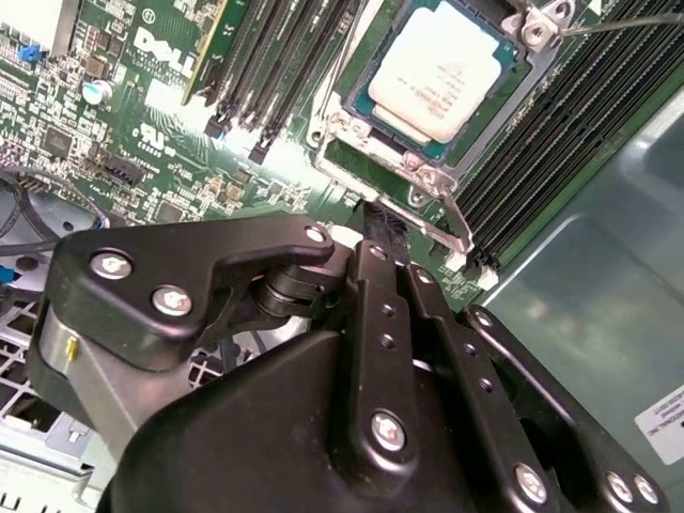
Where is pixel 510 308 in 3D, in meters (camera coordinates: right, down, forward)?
(0.084, 0.027, 0.209)

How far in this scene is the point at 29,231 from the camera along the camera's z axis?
0.22 meters

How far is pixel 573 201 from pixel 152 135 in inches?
7.87

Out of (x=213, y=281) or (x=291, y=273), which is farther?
(x=291, y=273)

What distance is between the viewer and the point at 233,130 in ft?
0.58

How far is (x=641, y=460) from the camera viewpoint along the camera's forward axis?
0.12 metres

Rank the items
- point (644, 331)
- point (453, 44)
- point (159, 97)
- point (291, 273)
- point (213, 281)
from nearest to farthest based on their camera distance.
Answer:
1. point (213, 281)
2. point (291, 273)
3. point (644, 331)
4. point (453, 44)
5. point (159, 97)

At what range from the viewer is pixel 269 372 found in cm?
7.1

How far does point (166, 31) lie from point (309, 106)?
6.5 centimetres

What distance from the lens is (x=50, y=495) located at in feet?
0.66

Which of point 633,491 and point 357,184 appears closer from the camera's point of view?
point 633,491

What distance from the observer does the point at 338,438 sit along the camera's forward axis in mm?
62

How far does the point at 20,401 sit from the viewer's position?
0.19 m

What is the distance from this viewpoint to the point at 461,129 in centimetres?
18.4

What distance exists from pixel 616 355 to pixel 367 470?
0.13m

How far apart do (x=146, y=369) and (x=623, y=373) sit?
0.15 meters

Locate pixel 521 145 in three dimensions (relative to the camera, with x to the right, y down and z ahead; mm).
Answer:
(81, -49, 189)

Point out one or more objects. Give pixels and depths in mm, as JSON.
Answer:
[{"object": "flat silver locking lever", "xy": [459, 223], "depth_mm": 200}, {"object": "cpu cover", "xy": [398, 159], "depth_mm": 191}]
